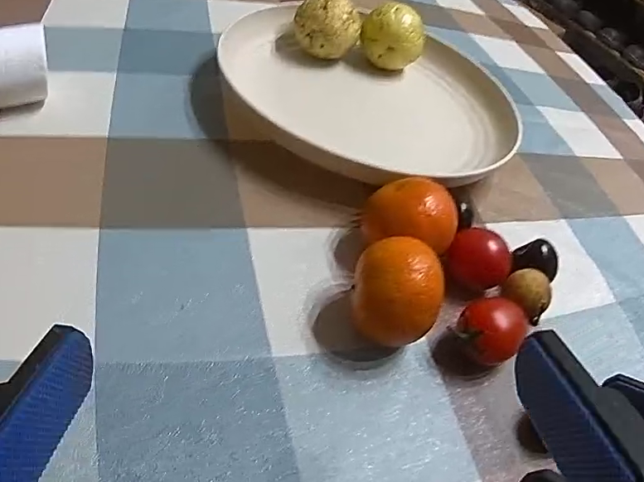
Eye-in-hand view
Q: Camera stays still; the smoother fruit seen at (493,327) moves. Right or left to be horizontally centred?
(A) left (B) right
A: A
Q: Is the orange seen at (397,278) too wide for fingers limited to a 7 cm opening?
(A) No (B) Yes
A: A
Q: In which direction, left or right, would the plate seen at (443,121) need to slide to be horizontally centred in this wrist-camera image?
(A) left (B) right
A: A
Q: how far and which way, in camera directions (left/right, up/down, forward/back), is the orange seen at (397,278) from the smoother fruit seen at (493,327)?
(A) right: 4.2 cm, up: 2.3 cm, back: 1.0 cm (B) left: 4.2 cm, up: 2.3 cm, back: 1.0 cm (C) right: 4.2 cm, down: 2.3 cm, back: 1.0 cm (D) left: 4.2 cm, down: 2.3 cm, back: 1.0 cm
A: B
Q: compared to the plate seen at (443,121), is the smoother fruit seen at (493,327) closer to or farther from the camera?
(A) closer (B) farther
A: A
